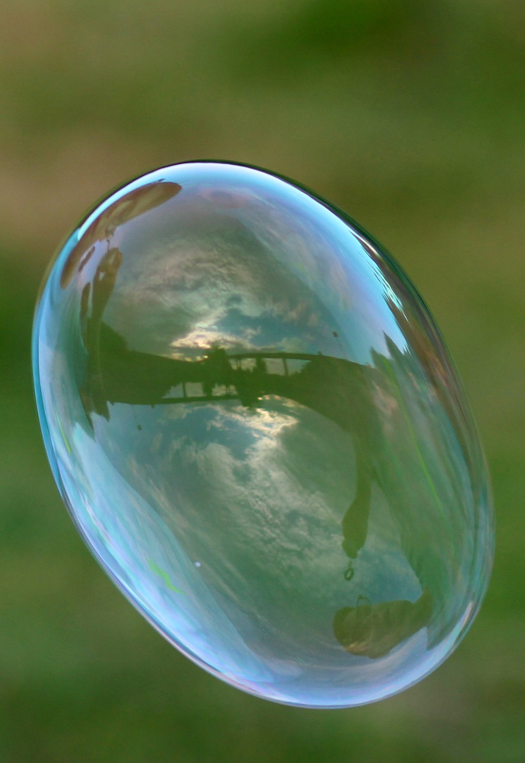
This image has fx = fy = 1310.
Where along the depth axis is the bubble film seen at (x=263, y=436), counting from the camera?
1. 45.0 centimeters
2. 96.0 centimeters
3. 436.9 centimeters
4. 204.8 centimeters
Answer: 1
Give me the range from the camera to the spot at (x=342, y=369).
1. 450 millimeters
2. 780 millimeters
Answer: 1
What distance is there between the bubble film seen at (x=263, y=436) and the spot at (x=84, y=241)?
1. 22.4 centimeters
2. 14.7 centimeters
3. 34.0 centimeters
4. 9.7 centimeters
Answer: 4
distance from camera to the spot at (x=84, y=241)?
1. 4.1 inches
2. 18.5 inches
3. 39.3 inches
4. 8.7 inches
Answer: 2
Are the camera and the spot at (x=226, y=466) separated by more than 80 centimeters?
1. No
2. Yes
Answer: 1
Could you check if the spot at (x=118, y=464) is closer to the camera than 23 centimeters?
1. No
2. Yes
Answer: 1
